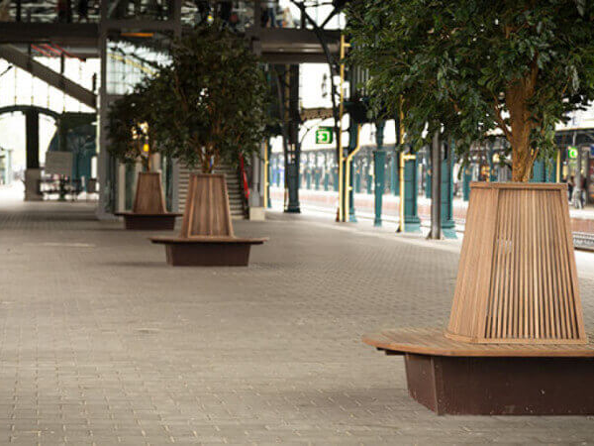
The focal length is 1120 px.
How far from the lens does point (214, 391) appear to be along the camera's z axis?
762 cm

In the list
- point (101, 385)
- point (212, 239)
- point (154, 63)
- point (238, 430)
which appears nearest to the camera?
point (238, 430)

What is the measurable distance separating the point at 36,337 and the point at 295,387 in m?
3.31

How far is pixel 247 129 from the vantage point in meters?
19.8

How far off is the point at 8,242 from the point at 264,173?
23.0 meters

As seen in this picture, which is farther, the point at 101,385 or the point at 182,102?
the point at 182,102

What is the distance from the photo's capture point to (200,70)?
19.6 metres

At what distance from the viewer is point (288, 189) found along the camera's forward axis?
47575 mm

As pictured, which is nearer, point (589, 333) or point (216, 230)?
point (589, 333)

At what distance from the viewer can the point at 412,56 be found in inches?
290

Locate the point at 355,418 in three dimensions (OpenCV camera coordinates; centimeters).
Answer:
(36, 118, 680)

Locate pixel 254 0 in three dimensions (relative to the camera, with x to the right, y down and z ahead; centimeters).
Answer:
(-141, -744, 3769)

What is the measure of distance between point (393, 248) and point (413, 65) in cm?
1742

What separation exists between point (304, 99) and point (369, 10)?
49422mm

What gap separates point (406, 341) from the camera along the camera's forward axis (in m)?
7.10

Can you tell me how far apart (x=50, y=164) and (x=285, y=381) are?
50.6m

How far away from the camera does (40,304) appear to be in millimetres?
12777

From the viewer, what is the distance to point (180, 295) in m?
14.0

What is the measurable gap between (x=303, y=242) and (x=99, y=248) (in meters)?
5.14

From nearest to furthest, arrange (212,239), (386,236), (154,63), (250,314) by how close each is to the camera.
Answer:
(250,314)
(212,239)
(386,236)
(154,63)

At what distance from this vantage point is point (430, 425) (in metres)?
6.59

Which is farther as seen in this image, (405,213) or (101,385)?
(405,213)

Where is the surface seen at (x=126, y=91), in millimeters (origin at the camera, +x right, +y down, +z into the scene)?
(-5428, -4170, 35846)
